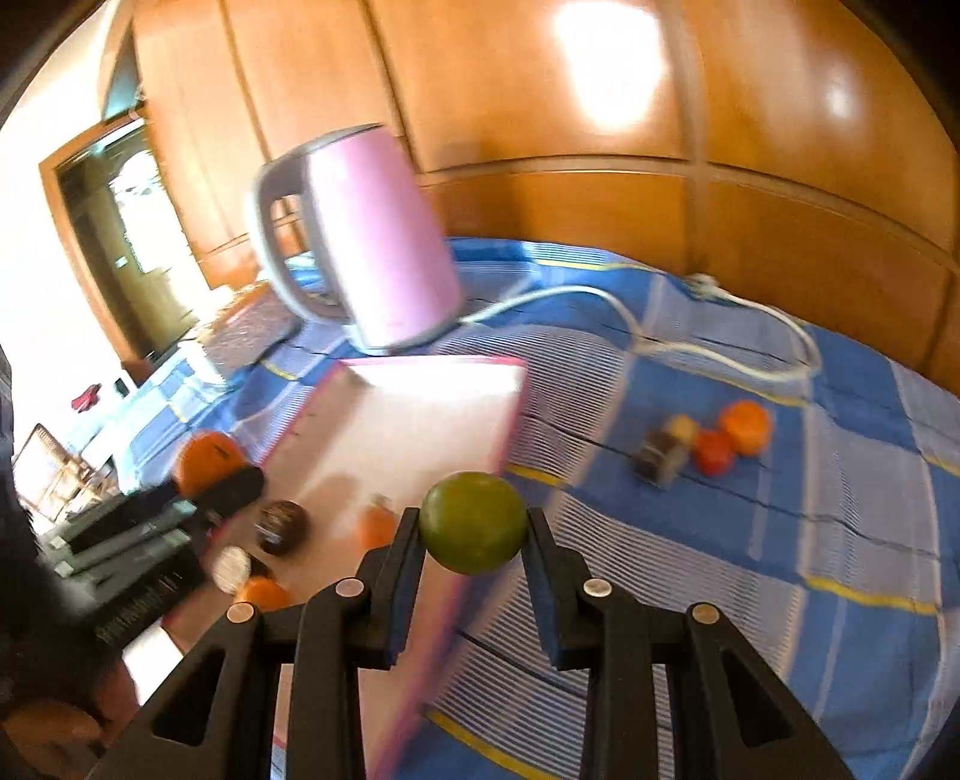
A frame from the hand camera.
Input: Find the distance between the orange near (211,456) and the camera.
Output: approx. 138 mm
Input: How wide should I open the fingers to get around the green fruit?
Output: approx. 32 mm
